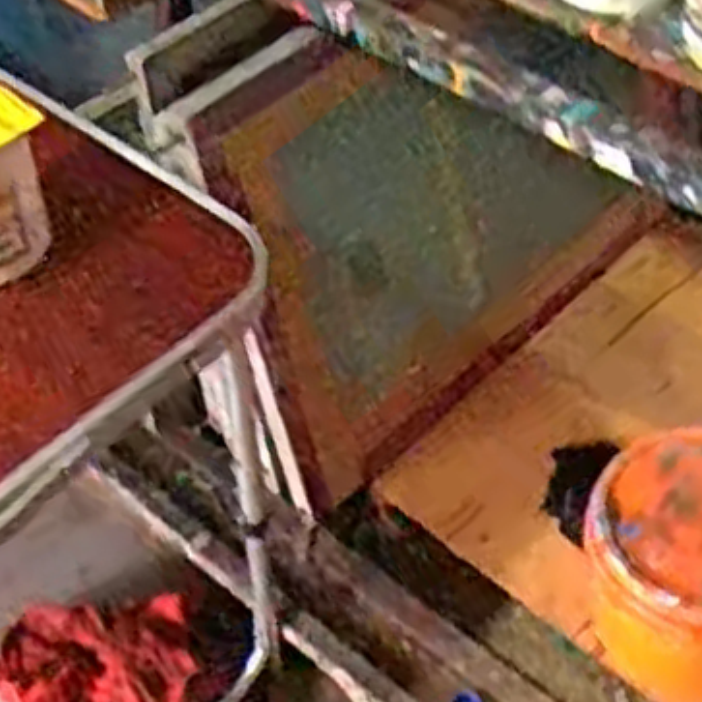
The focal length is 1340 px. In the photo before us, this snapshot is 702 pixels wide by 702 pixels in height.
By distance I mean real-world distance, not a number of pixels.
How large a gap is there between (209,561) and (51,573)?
17.2 cm

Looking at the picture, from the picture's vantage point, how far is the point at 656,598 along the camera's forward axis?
4.025 ft

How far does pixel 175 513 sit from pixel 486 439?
357 mm

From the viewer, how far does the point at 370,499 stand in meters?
1.51

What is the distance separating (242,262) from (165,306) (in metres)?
0.07

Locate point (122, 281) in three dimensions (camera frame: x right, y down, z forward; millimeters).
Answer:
(-183, -56, 1065)

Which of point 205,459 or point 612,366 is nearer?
point 205,459

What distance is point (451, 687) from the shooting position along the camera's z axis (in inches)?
53.49

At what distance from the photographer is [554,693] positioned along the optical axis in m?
1.35

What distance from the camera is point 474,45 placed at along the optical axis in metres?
1.04

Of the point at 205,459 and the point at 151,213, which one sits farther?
the point at 205,459

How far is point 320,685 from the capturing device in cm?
137.5

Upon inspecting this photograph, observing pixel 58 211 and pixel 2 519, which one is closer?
pixel 2 519

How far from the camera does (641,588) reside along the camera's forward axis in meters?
1.24

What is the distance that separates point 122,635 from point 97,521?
128mm

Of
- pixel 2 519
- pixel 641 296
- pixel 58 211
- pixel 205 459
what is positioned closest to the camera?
pixel 2 519

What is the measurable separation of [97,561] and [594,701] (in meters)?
0.54

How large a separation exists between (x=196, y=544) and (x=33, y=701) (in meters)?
0.23

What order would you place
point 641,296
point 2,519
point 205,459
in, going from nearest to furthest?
point 2,519 → point 205,459 → point 641,296

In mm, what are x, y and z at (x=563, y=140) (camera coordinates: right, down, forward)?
(157, -156, 985)

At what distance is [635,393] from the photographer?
1.63m

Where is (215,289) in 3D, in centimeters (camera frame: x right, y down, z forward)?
(-11.3, -5.2, 110.6)

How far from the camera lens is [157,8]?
123.4cm
